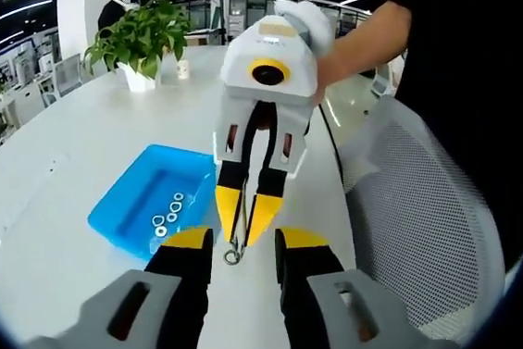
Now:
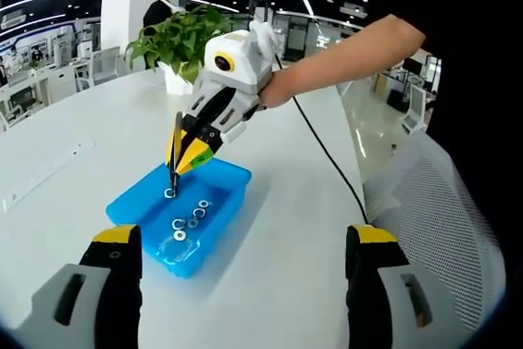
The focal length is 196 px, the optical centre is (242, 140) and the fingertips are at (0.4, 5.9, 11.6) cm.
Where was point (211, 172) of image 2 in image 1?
[179, 163]
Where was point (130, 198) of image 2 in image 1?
[108, 204]
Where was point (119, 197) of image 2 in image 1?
[98, 205]
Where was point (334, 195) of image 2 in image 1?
[311, 167]
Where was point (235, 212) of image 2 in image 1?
[208, 200]
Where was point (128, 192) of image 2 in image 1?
[105, 197]
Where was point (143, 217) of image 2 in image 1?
[125, 219]
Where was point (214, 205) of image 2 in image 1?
[188, 196]
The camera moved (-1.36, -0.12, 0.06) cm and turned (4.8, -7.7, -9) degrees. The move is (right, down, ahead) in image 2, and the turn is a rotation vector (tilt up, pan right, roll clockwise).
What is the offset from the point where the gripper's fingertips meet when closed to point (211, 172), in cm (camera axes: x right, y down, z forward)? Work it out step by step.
Match in image 1: (179, 163)
Lens distortion: small
Without the rotation = (179, 163) rotated by (-4.8, 7.7, 9) degrees = (202, 171)
Disparity in x = 202 - 211 = -9 px, too small to triangulate
Estimated depth ≈ 29.7 cm
Right of the camera ≈ -4.7 cm
Down from the camera ≈ 5.0 cm
Offset = (right, down, depth) - fingertips = (-4.7, 5.0, 29.7) - (0.4, 5.9, 11.6) = (-5.1, -0.9, 18.1) cm
Between the fingers? no
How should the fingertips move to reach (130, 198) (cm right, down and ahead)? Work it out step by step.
Match in image 1: (108, 204)
Lens distortion: too large to triangulate
Estimated depth ≈ 21.1 cm
Right of the camera ≈ -14.2 cm
Down from the camera ≈ 7.4 cm
Offset = (right, down, depth) - fingertips = (-14.2, 7.4, 21.1) - (0.4, 5.9, 11.6) = (-14.6, 1.5, 9.5) cm
Between the fingers? no
